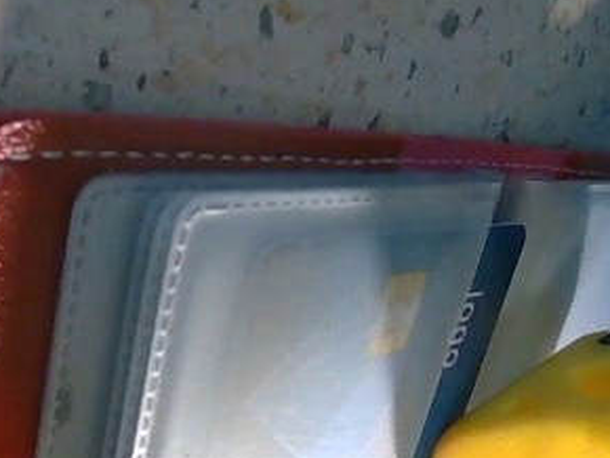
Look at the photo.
(1) What's the distance from my viewpoint to the surface at [36, 227]? No need to be exact.
Solution: Close to 0.06 m.
(2) farther from camera: the surface at [278, 74] or the surface at [537, 49]?
Solution: It would be the surface at [537, 49].
(3) depth from camera for the surface at [207, 114]
No need to be exact.
Solution: Depth: 0.08 m.
(4) How far apart, point to point, are the surface at [99, 13] and the surface at [36, 227]? No need to be exact.
Solution: About 0.02 m.
